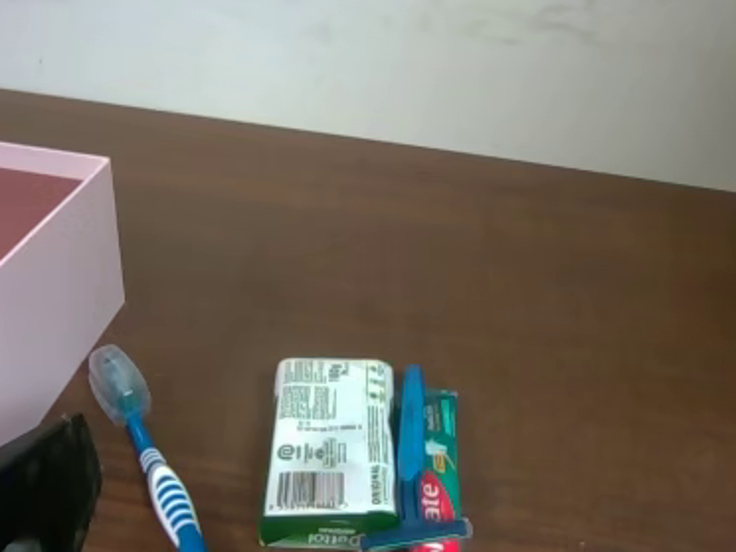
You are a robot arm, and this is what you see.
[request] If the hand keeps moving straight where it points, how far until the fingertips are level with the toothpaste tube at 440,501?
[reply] Estimated 4.4 in.
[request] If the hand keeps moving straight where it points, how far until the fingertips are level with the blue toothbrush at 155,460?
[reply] Estimated 5.0 in.
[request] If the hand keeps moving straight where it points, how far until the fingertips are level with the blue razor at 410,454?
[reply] Estimated 5.1 in.
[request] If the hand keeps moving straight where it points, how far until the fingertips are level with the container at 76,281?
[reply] Estimated 7.5 in.
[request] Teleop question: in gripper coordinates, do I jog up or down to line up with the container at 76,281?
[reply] In the gripper frame, the vertical direction toward the container at 76,281 is down.
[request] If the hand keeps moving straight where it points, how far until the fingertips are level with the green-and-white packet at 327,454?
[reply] Estimated 4.9 in.
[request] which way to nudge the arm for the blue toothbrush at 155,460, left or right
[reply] My answer: left.
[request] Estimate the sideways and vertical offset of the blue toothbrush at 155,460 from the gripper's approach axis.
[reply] It's 4.1 in to the left and 5.3 in down.
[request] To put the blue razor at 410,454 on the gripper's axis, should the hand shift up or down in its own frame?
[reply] For pointing at the blue razor at 410,454, the required vertical shift in the tool frame is down.
